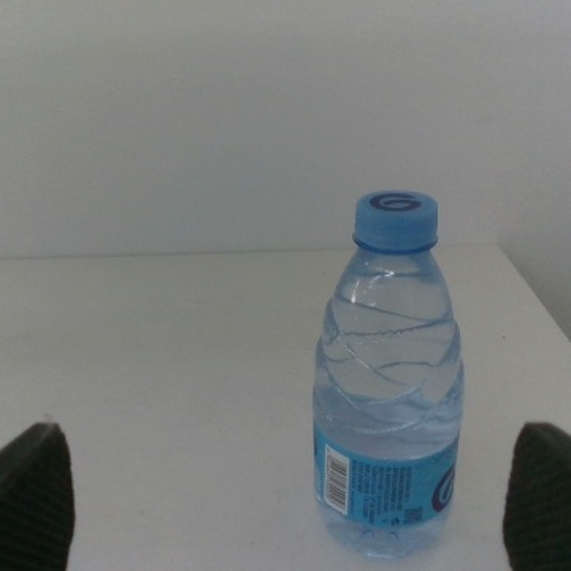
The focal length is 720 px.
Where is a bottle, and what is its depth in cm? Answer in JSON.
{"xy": [387, 390], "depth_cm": 28.0}
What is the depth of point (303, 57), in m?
0.565
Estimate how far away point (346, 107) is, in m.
0.582
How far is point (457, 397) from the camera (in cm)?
29.3
